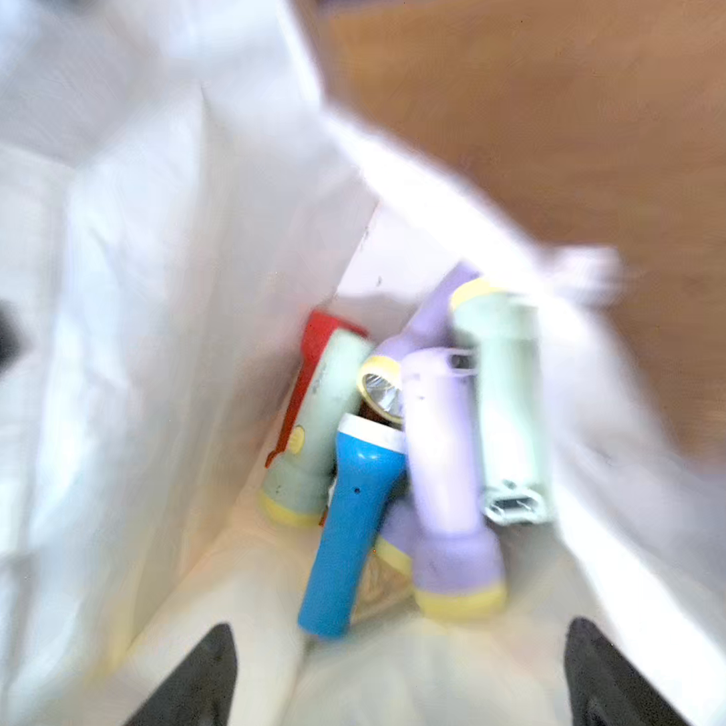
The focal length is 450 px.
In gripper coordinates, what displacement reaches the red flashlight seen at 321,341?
50 mm left, 22 mm down, 233 mm forward
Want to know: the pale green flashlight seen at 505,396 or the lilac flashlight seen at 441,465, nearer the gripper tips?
lilac flashlight
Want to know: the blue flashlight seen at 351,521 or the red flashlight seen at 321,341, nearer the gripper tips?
blue flashlight
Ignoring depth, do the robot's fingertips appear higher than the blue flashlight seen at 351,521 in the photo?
no
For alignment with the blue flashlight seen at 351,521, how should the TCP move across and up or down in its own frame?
24 mm left, 85 mm down
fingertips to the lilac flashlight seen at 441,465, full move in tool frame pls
22 mm right, 39 mm down, 119 mm forward
